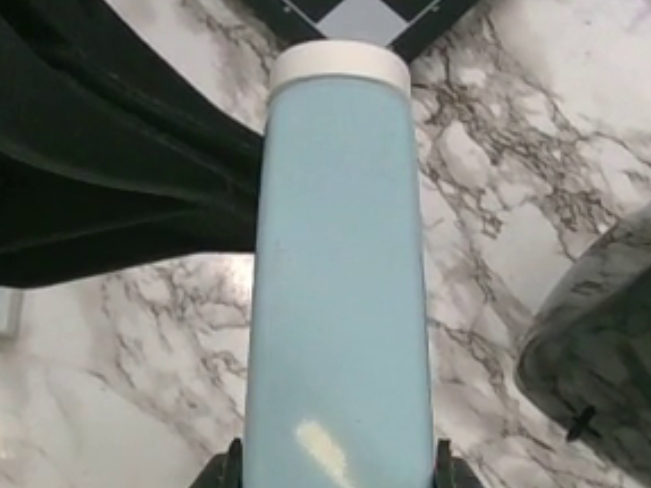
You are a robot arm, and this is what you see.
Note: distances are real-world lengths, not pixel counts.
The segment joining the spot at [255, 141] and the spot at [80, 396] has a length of 27.2 centimeters.
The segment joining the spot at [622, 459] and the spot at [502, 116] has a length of 19.5 centimeters.
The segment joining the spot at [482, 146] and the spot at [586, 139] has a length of 5.7 centimeters.
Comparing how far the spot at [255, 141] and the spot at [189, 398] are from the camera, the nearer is the spot at [255, 141].
